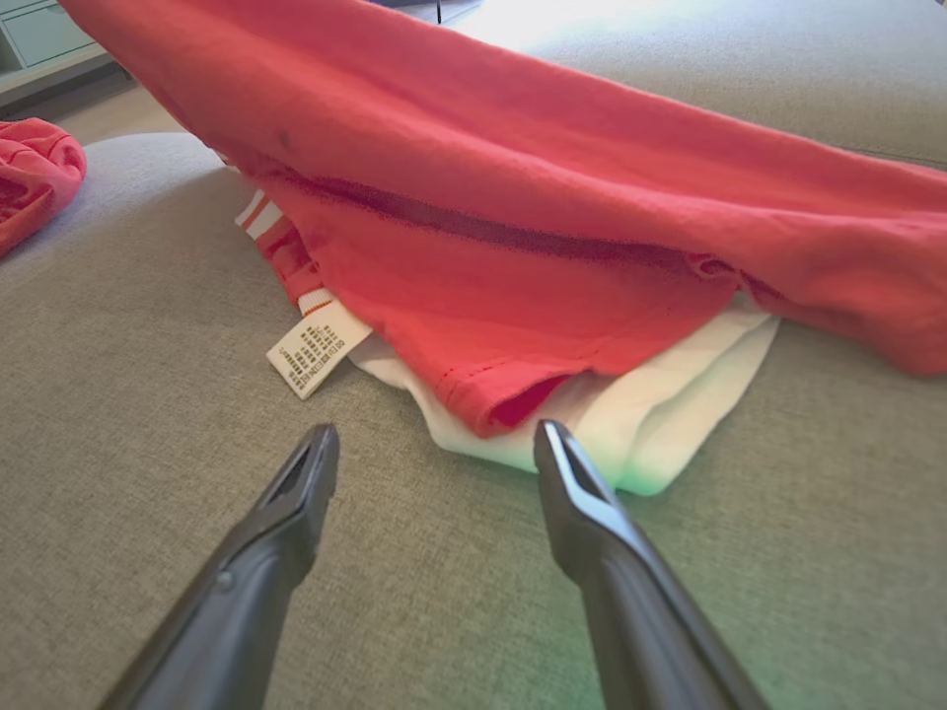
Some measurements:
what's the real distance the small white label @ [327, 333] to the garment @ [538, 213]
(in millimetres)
83 mm
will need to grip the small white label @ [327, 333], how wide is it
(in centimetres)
3.3 cm
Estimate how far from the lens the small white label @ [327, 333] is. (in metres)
0.173 m
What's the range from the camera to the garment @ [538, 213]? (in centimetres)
16.5 cm
